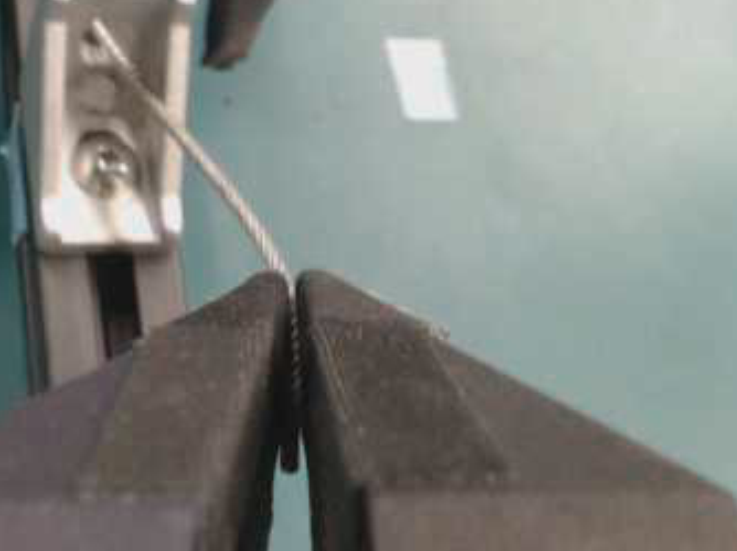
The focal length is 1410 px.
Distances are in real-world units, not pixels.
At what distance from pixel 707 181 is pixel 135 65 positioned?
128 millimetres

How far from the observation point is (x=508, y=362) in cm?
23.9

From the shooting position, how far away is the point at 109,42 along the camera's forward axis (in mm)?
181

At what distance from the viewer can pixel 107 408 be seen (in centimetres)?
8.4

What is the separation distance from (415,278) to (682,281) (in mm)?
51

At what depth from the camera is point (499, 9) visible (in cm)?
27.5

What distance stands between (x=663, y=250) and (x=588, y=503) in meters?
0.198

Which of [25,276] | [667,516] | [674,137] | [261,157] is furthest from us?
[674,137]

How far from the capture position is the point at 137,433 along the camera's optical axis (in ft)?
0.260

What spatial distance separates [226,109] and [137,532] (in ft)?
0.610

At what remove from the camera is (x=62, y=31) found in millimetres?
172

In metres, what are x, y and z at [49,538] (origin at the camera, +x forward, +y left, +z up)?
(0.064, 0.015, -0.012)

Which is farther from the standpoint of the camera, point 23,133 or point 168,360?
point 23,133

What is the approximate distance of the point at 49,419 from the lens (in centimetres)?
8.2

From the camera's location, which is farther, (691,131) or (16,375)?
(691,131)

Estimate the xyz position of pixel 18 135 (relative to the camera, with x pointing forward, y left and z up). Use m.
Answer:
(0.194, 0.049, 0.020)

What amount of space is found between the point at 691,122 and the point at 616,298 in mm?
46

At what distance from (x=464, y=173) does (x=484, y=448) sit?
18.1cm

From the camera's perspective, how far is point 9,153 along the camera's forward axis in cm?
20.3

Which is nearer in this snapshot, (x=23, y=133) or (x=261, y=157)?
(x=23, y=133)

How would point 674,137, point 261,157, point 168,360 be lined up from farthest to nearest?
1. point 674,137
2. point 261,157
3. point 168,360

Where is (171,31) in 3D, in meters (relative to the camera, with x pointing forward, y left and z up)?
(0.177, 0.025, 0.031)

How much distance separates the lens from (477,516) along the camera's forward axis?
2.62 inches
